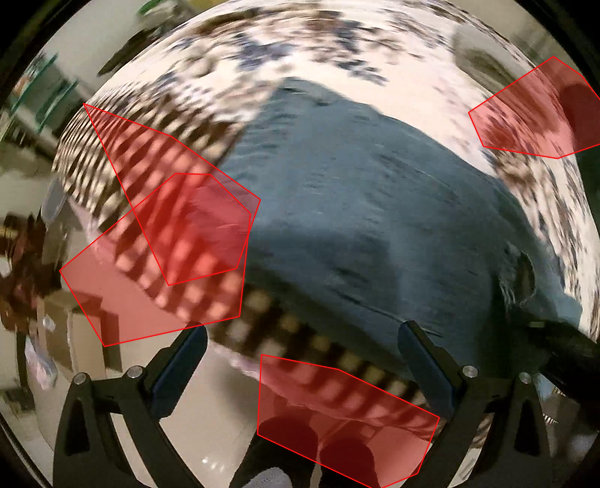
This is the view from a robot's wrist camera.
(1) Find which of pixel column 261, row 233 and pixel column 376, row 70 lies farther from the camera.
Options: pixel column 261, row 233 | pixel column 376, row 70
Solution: pixel column 376, row 70
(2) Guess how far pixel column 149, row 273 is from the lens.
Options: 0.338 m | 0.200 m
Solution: 0.200 m
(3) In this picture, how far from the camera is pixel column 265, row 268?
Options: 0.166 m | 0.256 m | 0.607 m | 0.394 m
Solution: 0.166 m
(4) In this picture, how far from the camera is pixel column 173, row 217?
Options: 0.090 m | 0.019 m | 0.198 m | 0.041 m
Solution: 0.198 m
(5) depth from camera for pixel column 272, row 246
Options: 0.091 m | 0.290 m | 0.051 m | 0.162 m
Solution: 0.162 m
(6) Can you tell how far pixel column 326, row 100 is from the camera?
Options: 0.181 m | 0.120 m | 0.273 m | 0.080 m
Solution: 0.181 m
